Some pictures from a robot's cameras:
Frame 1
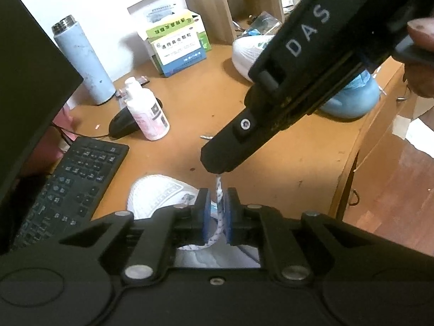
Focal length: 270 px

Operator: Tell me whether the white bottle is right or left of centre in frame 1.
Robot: left
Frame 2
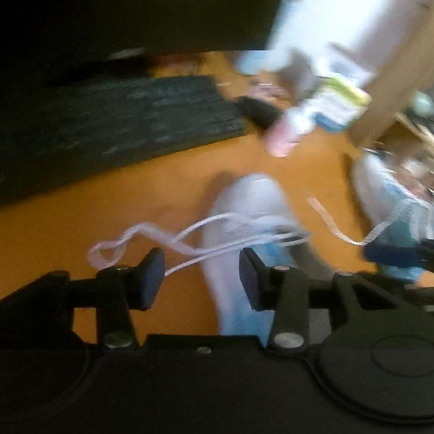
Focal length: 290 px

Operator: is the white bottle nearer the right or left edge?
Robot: right
